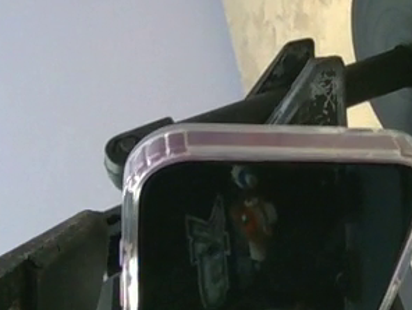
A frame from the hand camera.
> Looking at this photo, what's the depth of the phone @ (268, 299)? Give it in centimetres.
Approximately 16 centimetres.
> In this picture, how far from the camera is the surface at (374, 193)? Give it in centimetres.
The depth is 14 centimetres.
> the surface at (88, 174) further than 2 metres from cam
Nope
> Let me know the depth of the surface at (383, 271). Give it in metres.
Estimated at 0.15 metres.
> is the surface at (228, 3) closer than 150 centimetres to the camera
Yep
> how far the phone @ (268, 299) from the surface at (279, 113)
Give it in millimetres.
Around 91 millimetres, point to point.
